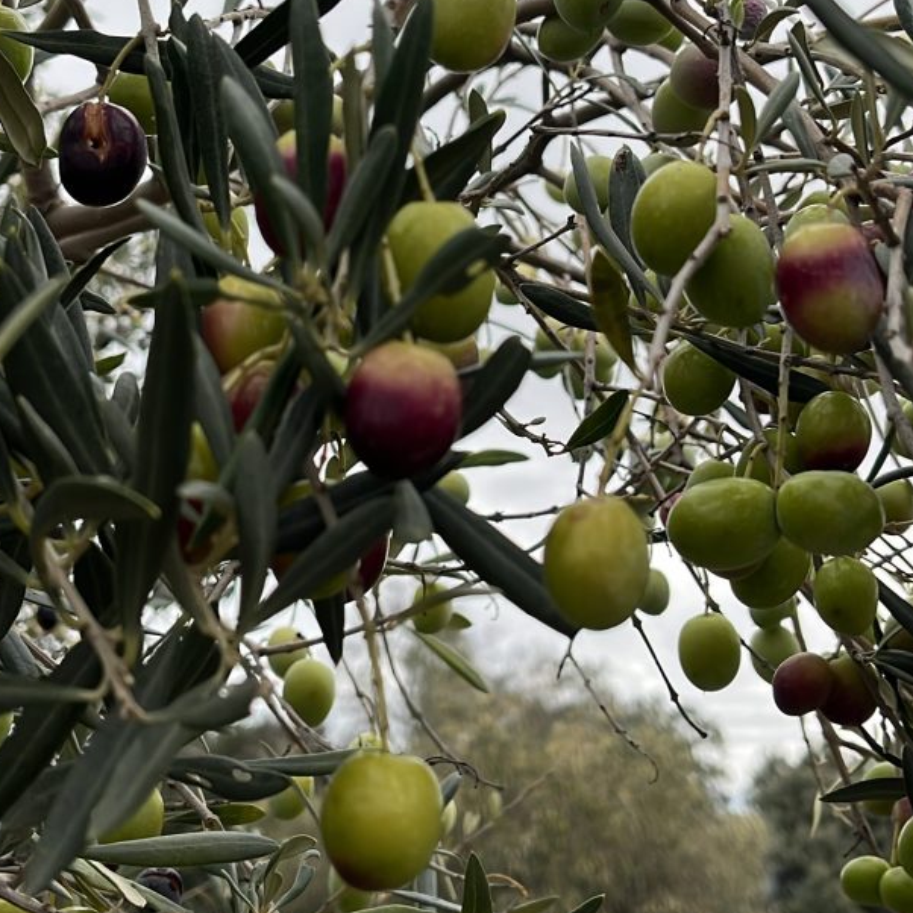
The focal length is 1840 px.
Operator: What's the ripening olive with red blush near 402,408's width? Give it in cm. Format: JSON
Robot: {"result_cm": 1.8}
